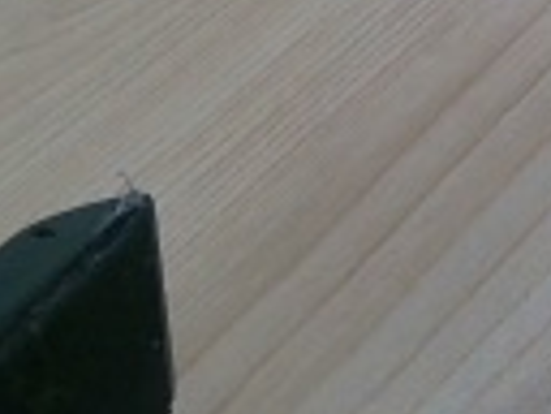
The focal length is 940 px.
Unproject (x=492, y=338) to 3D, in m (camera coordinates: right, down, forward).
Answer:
(0.035, 0.021, 0.147)

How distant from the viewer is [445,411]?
146 mm

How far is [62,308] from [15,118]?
0.149 meters

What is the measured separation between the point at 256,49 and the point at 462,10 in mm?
46

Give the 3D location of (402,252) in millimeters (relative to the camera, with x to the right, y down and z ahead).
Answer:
(22, 8, 162)

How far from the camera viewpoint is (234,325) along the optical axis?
17.2 cm

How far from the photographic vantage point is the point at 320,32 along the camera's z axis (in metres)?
0.195

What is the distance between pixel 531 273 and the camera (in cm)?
14.9

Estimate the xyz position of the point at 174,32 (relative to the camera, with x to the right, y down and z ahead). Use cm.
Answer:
(-2.1, -3.9, 21.5)

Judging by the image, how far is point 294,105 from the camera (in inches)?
7.44

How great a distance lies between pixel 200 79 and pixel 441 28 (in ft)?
0.175

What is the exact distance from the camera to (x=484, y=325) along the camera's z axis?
0.488 ft

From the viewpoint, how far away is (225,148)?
0.192 metres

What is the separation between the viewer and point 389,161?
0.172 m

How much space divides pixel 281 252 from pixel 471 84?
4.7cm

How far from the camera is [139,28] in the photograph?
0.221m
